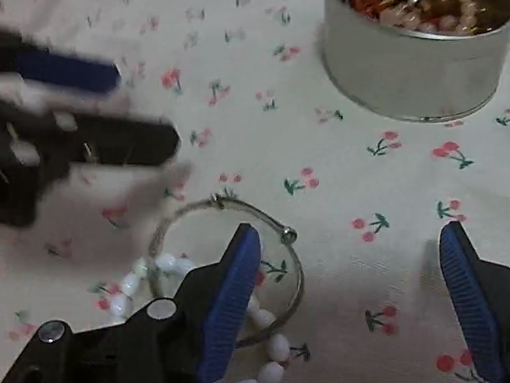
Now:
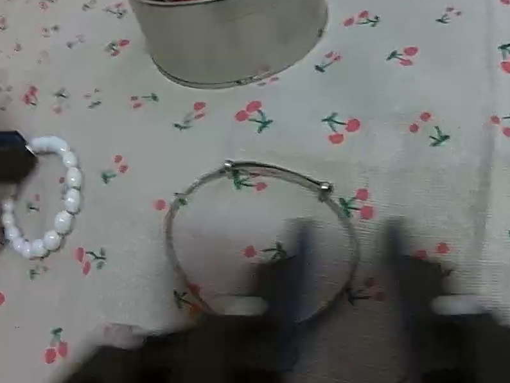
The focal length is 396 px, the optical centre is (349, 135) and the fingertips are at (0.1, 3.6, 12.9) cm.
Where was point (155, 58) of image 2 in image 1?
[335, 76]
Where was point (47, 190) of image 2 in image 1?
[206, 186]
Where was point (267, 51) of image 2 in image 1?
[455, 96]
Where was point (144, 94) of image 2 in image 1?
[328, 110]
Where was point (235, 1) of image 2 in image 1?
[447, 45]
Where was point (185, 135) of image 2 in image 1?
[382, 161]
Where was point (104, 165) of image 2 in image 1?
[287, 174]
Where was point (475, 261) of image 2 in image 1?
out of view
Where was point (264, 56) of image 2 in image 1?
[452, 100]
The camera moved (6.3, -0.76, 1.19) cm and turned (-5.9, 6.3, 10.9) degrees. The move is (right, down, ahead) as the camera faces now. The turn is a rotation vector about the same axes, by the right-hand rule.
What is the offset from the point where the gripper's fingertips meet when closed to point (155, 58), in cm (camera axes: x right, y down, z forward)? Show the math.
Match in image 1: (335, 76)
Lens distortion: too large to triangulate
Depth ≈ 17.3 cm
Right of the camera ≈ -9.4 cm
Down from the camera ≈ -3.7 cm
From the fingertips = (right, down, depth) − fingertips = (-9.4, -3.7, 17.3) − (0.1, 3.6, 12.9) = (-9.5, -7.3, 4.4) cm
Would closing now pinch that exact spot? no
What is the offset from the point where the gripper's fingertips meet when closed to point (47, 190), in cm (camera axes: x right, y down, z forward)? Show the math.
Match in image 1: (206, 186)
Lens distortion: too large to triangulate
Depth ≈ 14.5 cm
Right of the camera ≈ -14.2 cm
Down from the camera ≈ 2.6 cm
From the fingertips = (right, down, depth) − fingertips = (-14.2, 2.6, 14.5) − (0.1, 3.6, 12.9) = (-14.3, -1.0, 1.6) cm
Would closing now pinch that exact spot? no
